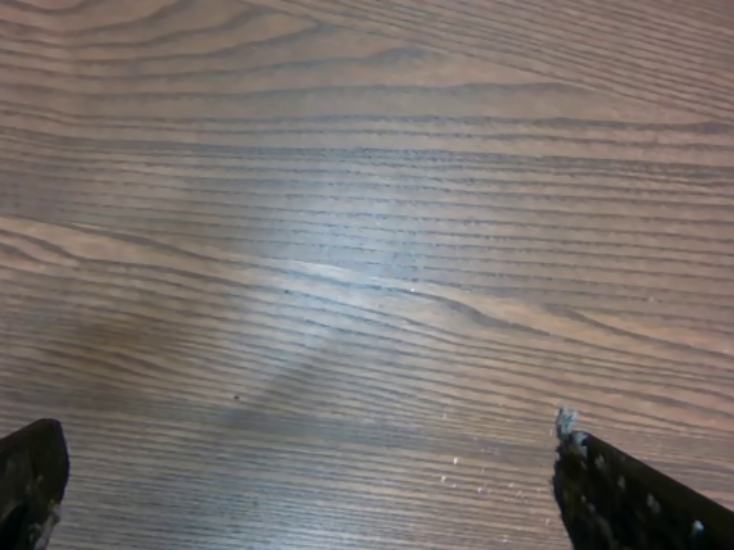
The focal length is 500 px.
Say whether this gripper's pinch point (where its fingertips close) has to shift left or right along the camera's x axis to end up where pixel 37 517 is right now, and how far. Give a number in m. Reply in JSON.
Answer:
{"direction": "left", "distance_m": 0.047}

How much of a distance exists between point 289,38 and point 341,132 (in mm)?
53

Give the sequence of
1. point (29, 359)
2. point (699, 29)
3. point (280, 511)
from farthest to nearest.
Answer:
1. point (699, 29)
2. point (280, 511)
3. point (29, 359)

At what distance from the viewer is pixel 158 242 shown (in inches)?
8.77

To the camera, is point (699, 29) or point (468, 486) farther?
point (699, 29)

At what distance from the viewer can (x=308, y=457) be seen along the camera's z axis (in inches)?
9.24

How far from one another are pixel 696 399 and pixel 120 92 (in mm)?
340

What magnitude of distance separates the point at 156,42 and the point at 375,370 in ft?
0.622

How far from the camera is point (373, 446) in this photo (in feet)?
0.796

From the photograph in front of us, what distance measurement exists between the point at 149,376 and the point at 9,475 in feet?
0.503

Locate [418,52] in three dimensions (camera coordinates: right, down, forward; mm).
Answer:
(26, -115, 259)

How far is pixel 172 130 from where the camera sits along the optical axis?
227mm

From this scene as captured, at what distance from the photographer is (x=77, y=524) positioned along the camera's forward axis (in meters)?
0.208

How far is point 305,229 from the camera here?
0.240 metres

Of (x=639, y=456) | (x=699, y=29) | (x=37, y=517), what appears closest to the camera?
(x=37, y=517)

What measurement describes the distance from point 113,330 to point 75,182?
7.0 centimetres

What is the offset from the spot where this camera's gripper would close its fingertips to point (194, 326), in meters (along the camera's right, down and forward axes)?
(-0.070, -0.010, 0.130)

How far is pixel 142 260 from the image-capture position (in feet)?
0.724

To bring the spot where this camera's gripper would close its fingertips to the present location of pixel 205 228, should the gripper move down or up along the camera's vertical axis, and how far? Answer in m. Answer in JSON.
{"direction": "up", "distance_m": 0.056}

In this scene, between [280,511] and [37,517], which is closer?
[37,517]

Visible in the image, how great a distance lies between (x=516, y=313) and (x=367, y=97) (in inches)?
5.29

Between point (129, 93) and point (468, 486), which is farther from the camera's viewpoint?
point (468, 486)

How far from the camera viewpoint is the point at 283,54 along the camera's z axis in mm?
242

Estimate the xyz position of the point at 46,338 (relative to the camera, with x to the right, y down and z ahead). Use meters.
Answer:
(-0.143, 0.028, 0.209)

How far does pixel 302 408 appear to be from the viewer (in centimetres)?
23.5

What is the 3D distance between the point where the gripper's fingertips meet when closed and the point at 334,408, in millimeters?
148

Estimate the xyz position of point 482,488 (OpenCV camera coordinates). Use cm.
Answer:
(5.7, 10.7, 25.5)
